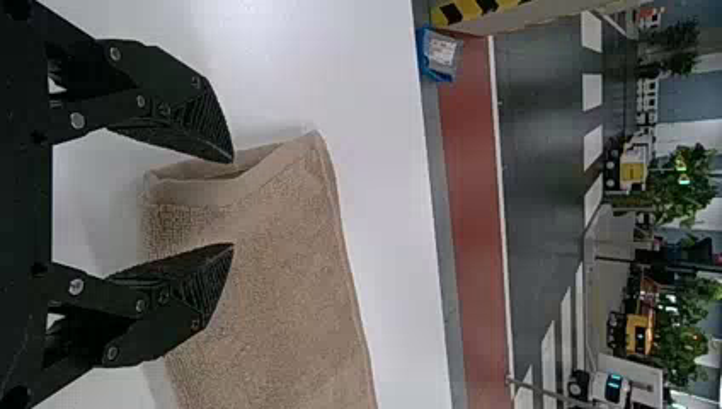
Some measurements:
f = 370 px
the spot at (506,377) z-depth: 10.4 ft
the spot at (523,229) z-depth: 11.3 ft
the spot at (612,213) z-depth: 25.0 ft
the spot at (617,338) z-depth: 25.2 ft
